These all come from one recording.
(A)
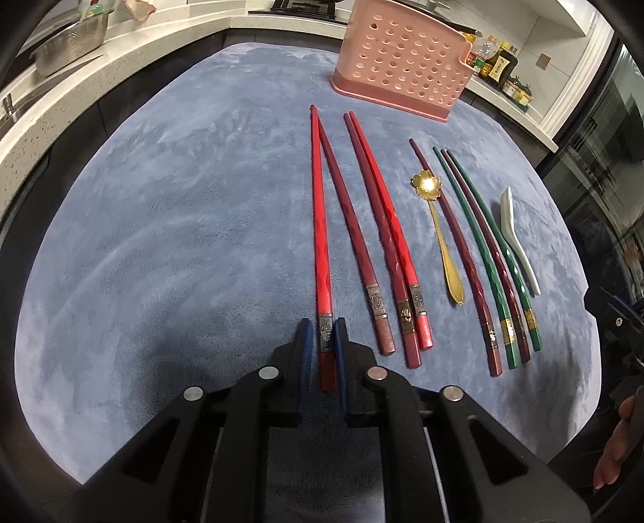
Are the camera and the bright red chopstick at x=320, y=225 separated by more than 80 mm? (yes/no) Yes.
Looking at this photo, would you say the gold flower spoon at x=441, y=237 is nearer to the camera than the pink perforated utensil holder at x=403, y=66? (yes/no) Yes.
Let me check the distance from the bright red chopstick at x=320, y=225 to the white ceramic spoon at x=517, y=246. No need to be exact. 199 mm.
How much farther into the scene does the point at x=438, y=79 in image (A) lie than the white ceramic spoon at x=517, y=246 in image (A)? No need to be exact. 49 mm.
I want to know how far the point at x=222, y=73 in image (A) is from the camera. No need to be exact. 247 mm.
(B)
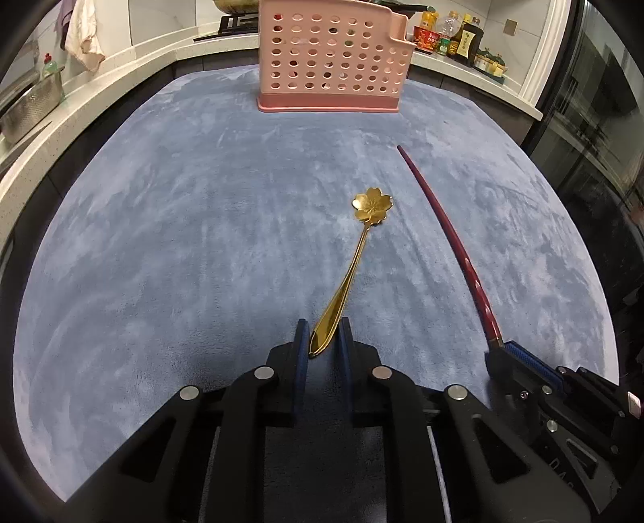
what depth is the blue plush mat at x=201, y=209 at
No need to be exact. 160 mm.
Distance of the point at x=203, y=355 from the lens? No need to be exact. 111 mm.
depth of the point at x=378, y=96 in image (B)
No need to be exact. 257 mm.
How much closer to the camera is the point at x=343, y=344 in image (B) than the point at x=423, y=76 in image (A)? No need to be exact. 133 mm.
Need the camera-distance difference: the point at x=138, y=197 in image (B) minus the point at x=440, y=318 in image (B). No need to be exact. 26 mm.
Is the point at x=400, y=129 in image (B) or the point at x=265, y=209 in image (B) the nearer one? The point at x=265, y=209 in image (B).
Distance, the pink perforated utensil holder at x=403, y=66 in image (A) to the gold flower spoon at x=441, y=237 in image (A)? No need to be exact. 228 mm.
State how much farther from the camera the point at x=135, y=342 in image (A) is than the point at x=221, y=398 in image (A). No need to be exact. 26 mm.
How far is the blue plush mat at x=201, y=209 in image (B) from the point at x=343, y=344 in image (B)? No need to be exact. 134 mm.
